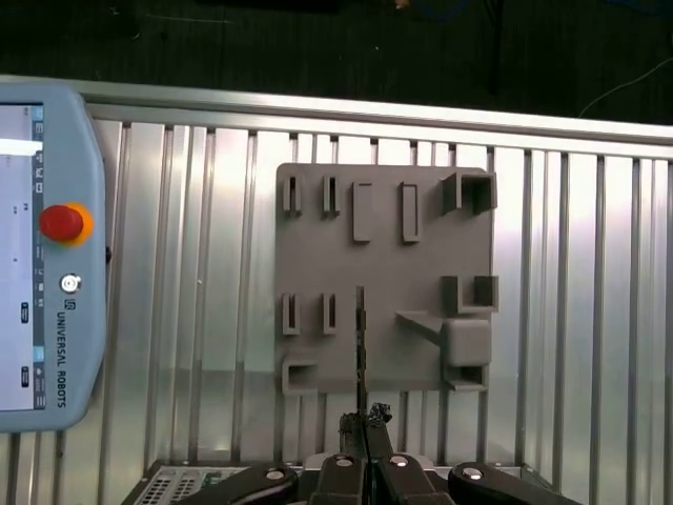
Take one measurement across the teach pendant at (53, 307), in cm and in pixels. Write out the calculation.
Actual span ~ 29.0 cm
Edge pixels: (53, 85), (53, 429)
Apparent span = 429 - 85 = 344 px
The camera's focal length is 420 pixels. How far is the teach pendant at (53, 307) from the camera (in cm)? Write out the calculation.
Distance = focal length * actual span / apparent span = 420 * 29.0 / 344 = 35.4 cm
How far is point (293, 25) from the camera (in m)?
1.199
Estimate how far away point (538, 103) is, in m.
1.256
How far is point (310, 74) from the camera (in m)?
1.195
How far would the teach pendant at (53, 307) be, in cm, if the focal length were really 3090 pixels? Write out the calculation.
Distance = focal length * actual span / apparent span = 3090 * 29.0 / 344 = 260.5 cm
